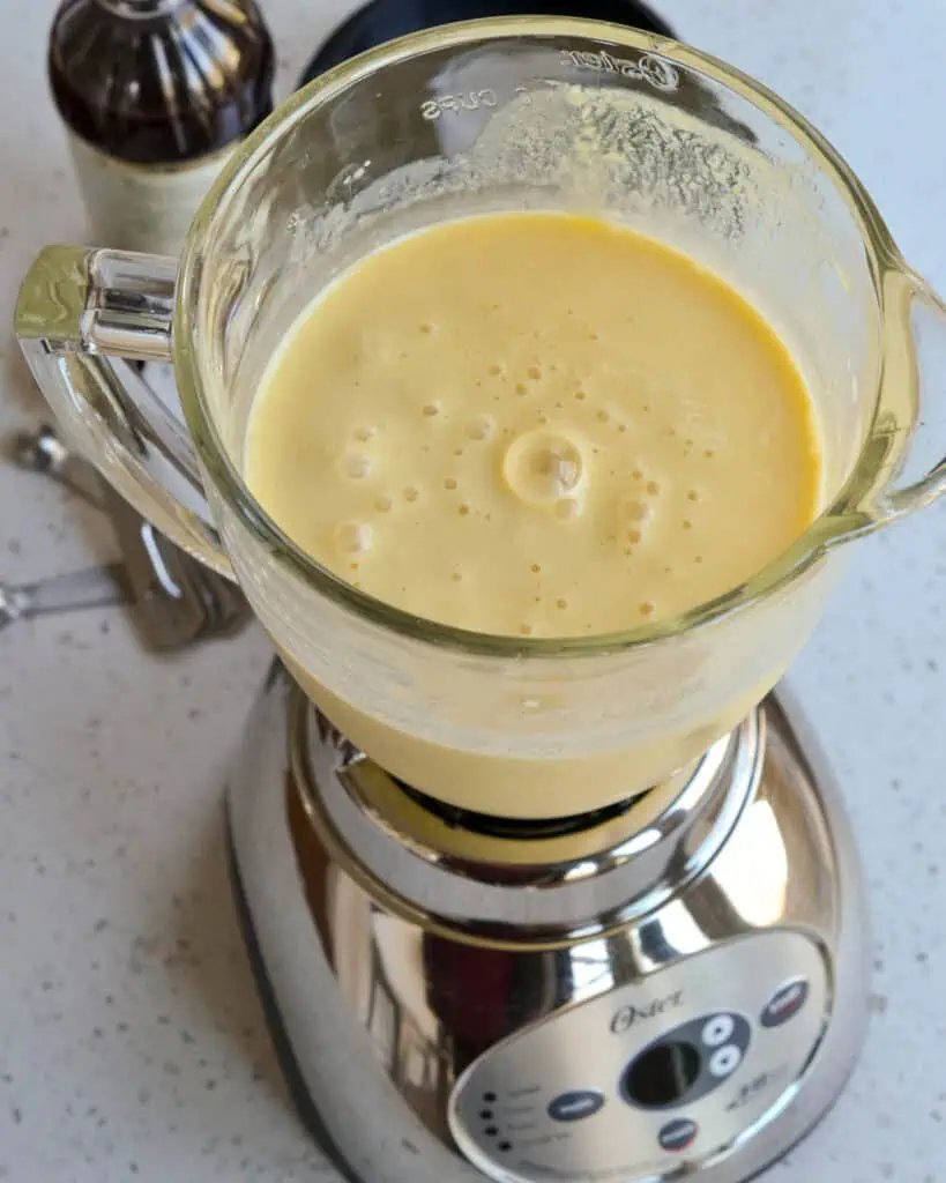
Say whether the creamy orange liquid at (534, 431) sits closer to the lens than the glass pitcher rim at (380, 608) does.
no
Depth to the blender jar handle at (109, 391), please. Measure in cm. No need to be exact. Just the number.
48
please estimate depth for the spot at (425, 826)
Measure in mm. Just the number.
496
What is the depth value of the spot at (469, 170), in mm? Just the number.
513
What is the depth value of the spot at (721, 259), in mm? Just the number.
497
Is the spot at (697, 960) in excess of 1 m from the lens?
no
